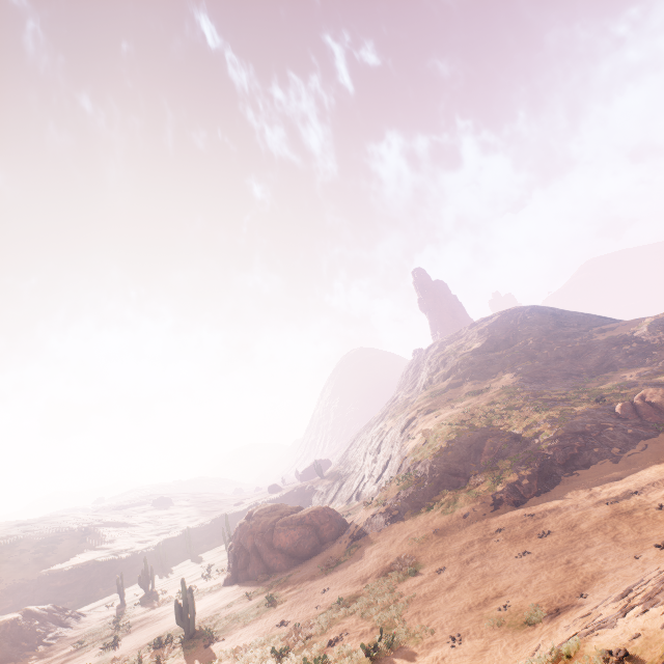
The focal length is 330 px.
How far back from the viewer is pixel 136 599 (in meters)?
36.7

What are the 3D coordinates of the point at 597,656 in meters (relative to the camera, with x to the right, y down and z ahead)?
(3.90, 4.77, 4.88)

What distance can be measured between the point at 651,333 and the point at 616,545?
4365 centimetres

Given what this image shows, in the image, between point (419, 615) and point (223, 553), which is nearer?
point (419, 615)

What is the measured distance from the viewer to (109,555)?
5550 centimetres

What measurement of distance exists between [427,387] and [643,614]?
2179 inches

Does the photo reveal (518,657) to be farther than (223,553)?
No

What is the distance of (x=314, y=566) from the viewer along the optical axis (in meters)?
24.3

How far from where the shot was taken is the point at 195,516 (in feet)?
253

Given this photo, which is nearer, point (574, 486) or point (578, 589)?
point (578, 589)

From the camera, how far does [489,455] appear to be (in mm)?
27141

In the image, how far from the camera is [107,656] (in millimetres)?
21047

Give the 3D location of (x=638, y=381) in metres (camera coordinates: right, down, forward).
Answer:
(30.24, 4.86, 32.75)

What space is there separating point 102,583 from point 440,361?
67.0 metres

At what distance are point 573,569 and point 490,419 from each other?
21.4m

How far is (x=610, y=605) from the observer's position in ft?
27.4

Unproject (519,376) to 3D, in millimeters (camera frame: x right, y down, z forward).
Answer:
(26123, 6151, 46312)

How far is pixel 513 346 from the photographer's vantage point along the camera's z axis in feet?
190

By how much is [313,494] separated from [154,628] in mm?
43599

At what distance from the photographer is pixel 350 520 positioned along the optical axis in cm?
3819

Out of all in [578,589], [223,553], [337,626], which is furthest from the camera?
[223,553]

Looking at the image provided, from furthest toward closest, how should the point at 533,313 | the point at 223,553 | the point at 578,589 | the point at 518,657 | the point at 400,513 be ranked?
the point at 533,313
the point at 223,553
the point at 400,513
the point at 578,589
the point at 518,657

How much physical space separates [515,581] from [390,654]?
5565 mm
